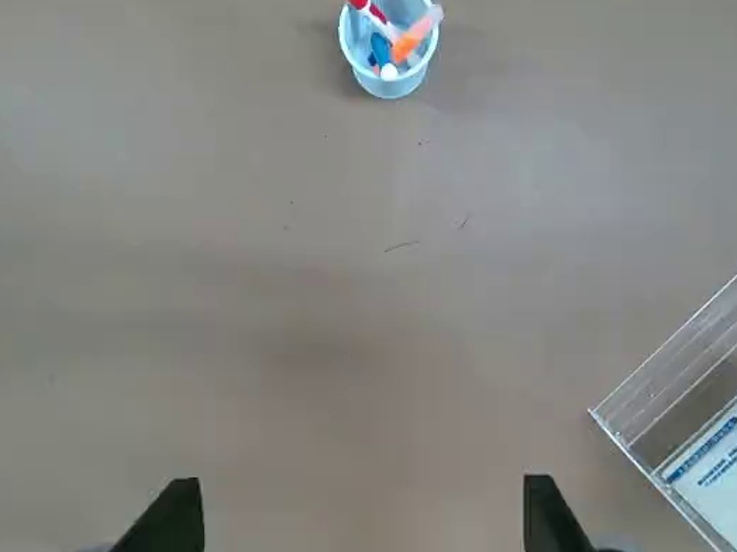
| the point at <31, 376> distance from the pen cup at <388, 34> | 57.0 cm. |
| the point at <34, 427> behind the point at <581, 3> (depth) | 11.2 cm. |
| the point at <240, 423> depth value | 65.6 cm. |
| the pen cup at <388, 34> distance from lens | 51.5 cm. |
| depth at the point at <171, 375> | 65.6 cm. |
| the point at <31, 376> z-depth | 67.1 cm. |
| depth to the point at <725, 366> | 59.5 cm. |
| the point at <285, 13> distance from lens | 59.5 cm. |
